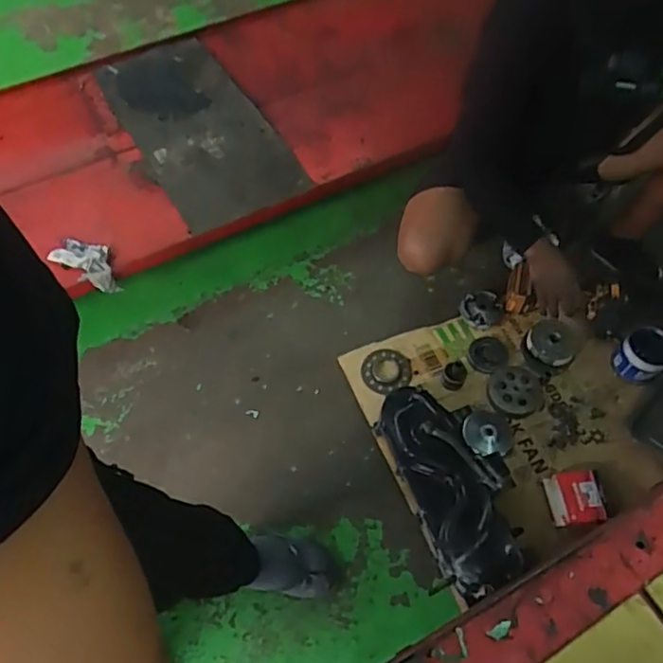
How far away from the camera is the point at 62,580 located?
0.212 meters

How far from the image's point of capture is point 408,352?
143.6 centimetres

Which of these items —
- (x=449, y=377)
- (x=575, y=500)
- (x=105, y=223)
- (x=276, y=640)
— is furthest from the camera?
(x=105, y=223)

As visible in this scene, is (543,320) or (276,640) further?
(543,320)

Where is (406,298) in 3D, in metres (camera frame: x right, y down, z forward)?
(0.199, -0.086, 1.584)

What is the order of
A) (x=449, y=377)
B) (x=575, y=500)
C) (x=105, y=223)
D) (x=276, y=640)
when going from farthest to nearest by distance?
1. (x=105, y=223)
2. (x=449, y=377)
3. (x=575, y=500)
4. (x=276, y=640)

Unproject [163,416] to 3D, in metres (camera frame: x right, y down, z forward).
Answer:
(-0.386, 0.195, 1.375)

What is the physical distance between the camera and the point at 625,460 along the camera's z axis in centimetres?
131.4

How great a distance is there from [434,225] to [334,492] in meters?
0.631

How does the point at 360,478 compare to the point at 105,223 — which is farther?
the point at 105,223

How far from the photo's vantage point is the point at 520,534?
1.169 meters

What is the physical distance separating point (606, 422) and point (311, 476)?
26.77 inches

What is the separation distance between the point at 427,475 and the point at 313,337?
452 mm

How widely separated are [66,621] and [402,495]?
111.2cm

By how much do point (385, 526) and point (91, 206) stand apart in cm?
114.5

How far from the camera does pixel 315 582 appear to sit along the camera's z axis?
1.157 meters

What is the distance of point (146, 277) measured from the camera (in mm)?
1566

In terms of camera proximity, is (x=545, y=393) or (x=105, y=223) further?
(x=105, y=223)

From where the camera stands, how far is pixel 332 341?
148.0cm

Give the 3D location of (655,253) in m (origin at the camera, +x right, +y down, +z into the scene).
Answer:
(0.842, -0.203, 1.555)

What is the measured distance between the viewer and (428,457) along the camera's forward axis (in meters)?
1.241

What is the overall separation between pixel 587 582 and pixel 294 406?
91.7 cm

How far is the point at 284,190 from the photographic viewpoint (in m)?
1.517
